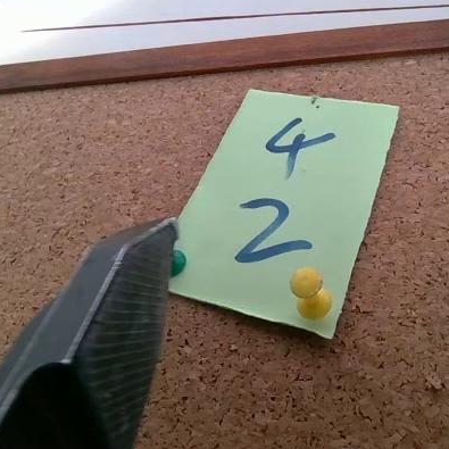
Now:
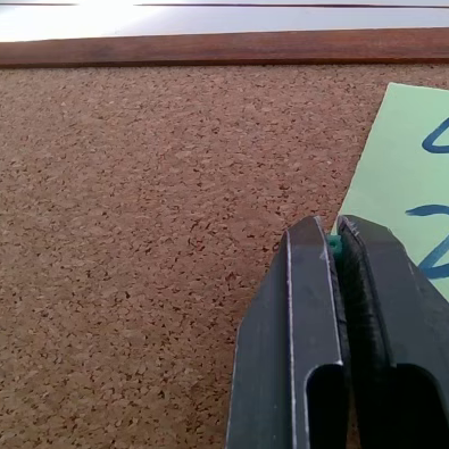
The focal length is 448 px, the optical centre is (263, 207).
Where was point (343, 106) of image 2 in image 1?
[193, 113]
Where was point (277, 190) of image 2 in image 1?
[130, 194]
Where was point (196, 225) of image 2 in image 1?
[57, 233]
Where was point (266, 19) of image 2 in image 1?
[142, 37]
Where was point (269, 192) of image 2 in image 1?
[123, 197]
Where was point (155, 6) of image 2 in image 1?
[40, 31]
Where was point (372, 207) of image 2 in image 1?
[207, 200]
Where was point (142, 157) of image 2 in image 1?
[13, 177]
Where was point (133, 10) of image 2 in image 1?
[19, 37]
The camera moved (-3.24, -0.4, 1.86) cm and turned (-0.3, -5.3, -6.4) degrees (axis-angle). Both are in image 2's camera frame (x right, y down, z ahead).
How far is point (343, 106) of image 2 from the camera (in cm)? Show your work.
Same point in image 1: (193, 113)
Lens distortion: small
Without the rotation = (193, 113) rotated by (0.3, 5.3, 6.4) degrees = (246, 107)
Shift in x = 246 - 343 = -97 px
Pixels from centre = 246 - 263 = -17 px
Depth = (focal length · move right - pixels from centre · move ahead) / shift = (448 · (-3.24) - (-17) · 1.86) / (-97) = (-1451.52 - (-31.62)) / (-97) = -1419.9 / (-97) = 14.6 cm
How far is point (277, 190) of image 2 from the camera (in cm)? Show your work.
Same point in image 1: (130, 194)
Lens distortion: small
Without the rotation = (130, 194) rotated by (0.3, 5.3, 6.4) degrees = (176, 180)
Shift in x = 176 - 277 = -101 px
Pixels from centre = 176 - 263 = -87 px
Depth = (focal length · move right - pixels from centre · move ahead) / shift = (448 · (-3.24) - (-87) · 1.86) / (-101) = (-1451.52 - (-161.82)) / (-101) = -1289.7 / (-101) = 12.8 cm
